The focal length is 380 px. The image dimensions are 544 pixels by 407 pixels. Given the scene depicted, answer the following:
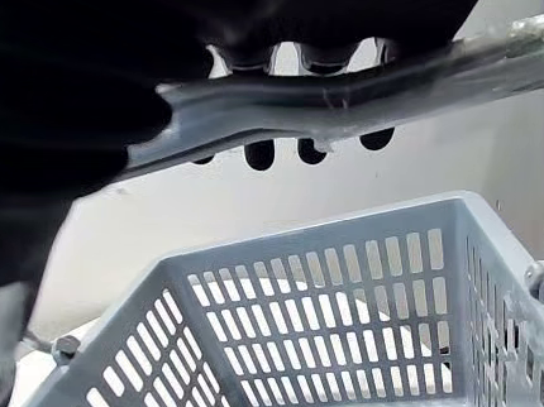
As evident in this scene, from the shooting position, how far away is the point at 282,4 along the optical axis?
0.064 meters

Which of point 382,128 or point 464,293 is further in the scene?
point 464,293

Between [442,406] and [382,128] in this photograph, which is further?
[442,406]

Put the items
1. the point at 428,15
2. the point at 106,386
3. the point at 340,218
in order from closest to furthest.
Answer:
the point at 428,15
the point at 106,386
the point at 340,218

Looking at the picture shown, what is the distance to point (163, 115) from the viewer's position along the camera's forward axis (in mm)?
66

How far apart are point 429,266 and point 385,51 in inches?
10.05

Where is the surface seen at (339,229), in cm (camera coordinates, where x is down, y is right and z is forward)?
(2.1, 5.3, 30.3)

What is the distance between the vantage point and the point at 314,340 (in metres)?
0.343

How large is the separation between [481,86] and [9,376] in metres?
0.125

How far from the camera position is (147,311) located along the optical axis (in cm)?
29.8

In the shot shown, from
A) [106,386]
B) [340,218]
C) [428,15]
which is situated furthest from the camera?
[340,218]

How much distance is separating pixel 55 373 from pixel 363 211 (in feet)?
0.780

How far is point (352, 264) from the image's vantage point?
314 mm

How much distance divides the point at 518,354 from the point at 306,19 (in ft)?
0.644

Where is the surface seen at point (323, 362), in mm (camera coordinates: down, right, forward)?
(151, 49, 362)

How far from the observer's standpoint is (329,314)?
13.74 inches

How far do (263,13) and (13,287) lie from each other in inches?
2.96

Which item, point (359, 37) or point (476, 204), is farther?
point (476, 204)

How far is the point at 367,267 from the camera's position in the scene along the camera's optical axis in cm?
31.1

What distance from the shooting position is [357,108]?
2.93 inches

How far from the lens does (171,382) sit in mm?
323

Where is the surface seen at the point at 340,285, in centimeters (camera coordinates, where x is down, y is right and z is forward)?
(6.8, 5.8, 32.1)

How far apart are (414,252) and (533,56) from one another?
0.250 metres
